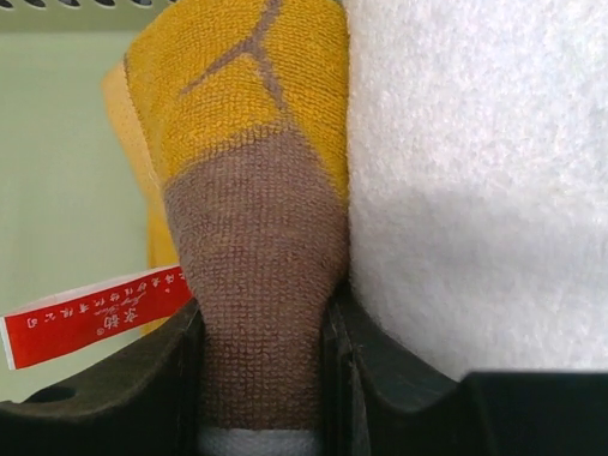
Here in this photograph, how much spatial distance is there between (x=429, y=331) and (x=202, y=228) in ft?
0.172

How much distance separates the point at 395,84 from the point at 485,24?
22 mm

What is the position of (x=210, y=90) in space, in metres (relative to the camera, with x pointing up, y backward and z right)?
(0.031, -0.117, -0.021)

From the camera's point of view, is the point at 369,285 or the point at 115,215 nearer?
the point at 369,285

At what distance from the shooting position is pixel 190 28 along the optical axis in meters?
0.123

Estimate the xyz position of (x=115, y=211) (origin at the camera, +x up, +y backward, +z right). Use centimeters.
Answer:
(0.6, -18.8, -6.8)

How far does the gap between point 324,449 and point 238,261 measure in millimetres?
41

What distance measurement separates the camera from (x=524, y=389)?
1.35 inches

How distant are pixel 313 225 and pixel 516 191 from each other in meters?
0.041

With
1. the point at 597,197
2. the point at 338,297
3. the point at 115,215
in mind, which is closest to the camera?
the point at 597,197

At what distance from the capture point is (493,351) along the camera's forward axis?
100 mm

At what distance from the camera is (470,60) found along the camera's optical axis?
10.8 centimetres

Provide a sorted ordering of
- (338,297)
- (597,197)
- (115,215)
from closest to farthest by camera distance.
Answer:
(597,197)
(338,297)
(115,215)

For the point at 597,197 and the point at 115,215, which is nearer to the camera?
the point at 597,197

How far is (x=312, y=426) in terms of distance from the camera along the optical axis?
102mm

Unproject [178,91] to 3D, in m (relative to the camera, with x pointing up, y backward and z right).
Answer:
(0.032, -0.121, -0.029)

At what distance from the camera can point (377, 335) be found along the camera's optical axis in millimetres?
103

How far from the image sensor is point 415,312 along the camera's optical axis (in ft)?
0.354

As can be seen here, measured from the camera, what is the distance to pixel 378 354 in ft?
0.305

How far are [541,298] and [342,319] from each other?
4.0 cm

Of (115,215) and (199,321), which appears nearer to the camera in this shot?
(199,321)

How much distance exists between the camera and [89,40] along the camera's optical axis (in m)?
0.205
